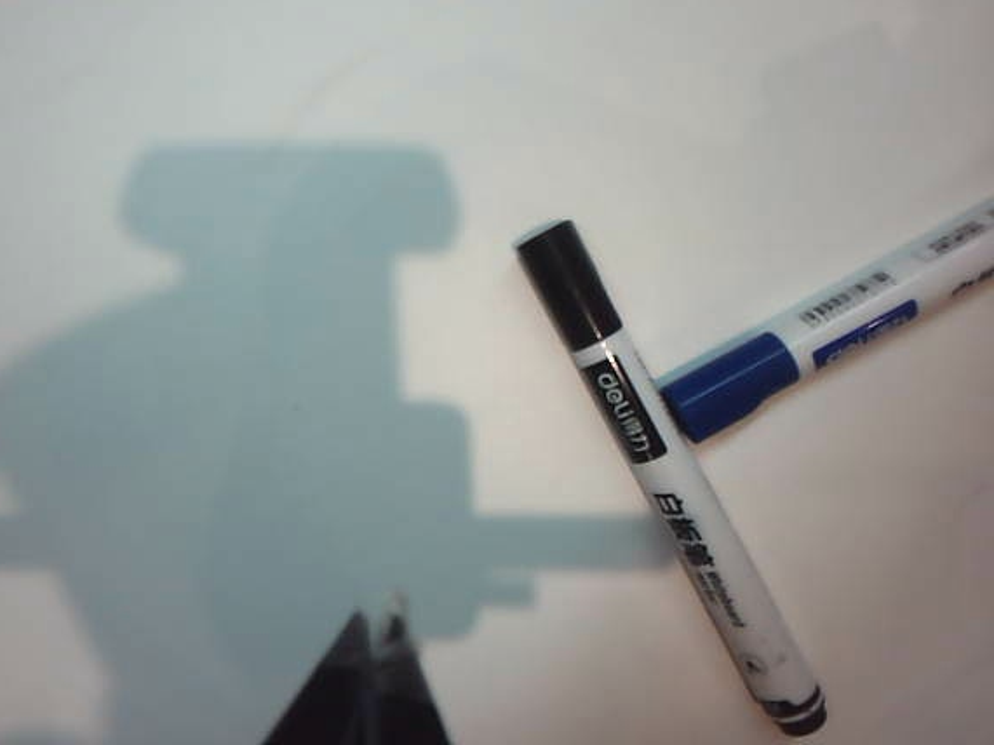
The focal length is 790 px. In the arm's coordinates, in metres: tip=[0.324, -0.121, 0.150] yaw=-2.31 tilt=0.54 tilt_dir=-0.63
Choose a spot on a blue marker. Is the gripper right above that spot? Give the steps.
Blue marker: at (725, 383)
Spot straight below the gripper: (445, 483)
Gap right in the image ≈ 0.069 m
Gap up in the image ≈ 0.029 m
Image right, in the arm's axes = (cos(yaw), sin(yaw)) = (cos(-2.31), sin(-2.31)) = (-0.674, -0.739)
Image up, in the arm's axes = (-sin(yaw), cos(yaw)) = (0.739, -0.674)
Move = gap right × image right + gap up × image up = 0.069 × (-0.674, -0.739) + 0.029 × (0.739, -0.674) = (-0.025, -0.071) m
New position = tip + move = (0.324, -0.121) + (-0.025, -0.071) = (0.299, -0.192) m
Distance to move = √((-0.025)² + (-0.071)²) = 0.075 m
Lined up (within 0.02 m)? 0.075 ≥ 0.02, so no
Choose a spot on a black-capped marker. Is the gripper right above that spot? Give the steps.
Black-capped marker: at (712, 554)
Spot straight below the gripper: (445, 483)
Gap right in the image ≈ 0.067 m
Gap up in the image ≈ -0.013 m
Image right, in the arm's axes = (cos(yaw), sin(yaw)) = (cos(-2.31), sin(-2.31)) = (-0.674, -0.739)
Image up, in the arm's axes = (-sin(yaw), cos(yaw)) = (0.739, -0.674)
Move = gap right × image right + gap up × image up = 0.067 × (-0.674, -0.739) + (-0.013) × (0.739, -0.674) = (-0.055, -0.041) m
New position = tip + move = (0.324, -0.121) + (-0.055, -0.041) = (0.269, -0.162) m
Distance to move = √((-0.055)² + (-0.041)²) = 0.069 m
Lined up (within 0.02 m)? 0.069 ≥ 0.02, so no
